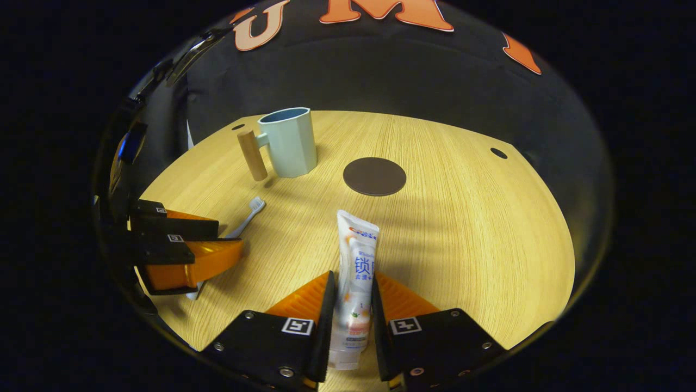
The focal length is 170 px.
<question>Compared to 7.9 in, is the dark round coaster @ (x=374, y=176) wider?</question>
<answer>Nope.</answer>
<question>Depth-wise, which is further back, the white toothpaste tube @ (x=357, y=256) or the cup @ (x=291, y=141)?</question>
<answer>The cup.</answer>
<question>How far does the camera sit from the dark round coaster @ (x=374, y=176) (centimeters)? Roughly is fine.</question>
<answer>24 cm.</answer>
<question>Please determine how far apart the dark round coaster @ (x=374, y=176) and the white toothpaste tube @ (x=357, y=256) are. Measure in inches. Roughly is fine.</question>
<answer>6 in.</answer>
